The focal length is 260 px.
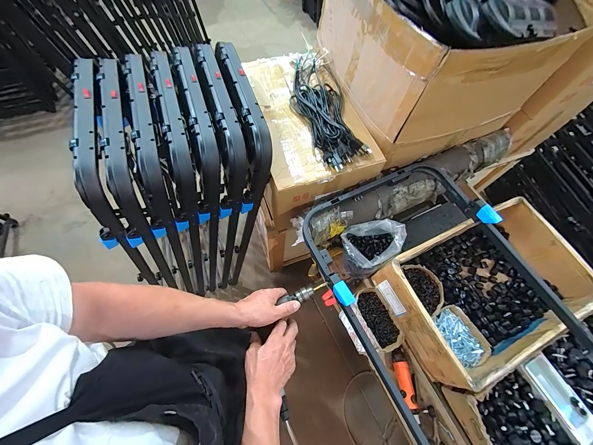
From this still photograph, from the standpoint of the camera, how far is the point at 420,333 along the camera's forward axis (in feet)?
2.298

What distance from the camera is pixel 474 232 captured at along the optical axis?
923 millimetres

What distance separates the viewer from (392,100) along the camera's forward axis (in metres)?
0.706

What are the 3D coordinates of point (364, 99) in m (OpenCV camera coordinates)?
(0.207, -0.374, 0.788)

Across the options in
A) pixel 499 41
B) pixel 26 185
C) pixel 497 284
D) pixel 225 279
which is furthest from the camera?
pixel 26 185

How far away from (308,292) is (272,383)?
206mm

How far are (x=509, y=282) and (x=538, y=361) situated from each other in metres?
0.251

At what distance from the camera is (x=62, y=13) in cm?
167.2

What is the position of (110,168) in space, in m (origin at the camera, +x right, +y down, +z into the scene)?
(-0.416, -0.120, 0.580)

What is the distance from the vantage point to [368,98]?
773 millimetres

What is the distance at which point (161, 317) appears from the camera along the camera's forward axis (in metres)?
0.445

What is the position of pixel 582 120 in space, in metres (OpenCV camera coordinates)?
(1.375, -0.488, 1.245)

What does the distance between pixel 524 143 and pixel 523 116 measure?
9.32 inches

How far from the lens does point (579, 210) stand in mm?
1253

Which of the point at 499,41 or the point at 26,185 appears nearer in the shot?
the point at 499,41

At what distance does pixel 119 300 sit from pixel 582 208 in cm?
185.9

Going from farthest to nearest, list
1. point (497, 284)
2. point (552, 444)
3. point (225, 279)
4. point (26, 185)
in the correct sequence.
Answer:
point (26, 185) > point (225, 279) > point (497, 284) > point (552, 444)

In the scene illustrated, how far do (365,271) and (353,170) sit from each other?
0.320 meters

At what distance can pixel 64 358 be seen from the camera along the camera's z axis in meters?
0.247

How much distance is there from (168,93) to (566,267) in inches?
48.77

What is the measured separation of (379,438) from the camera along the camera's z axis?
1144 mm

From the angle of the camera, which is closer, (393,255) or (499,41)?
(499,41)
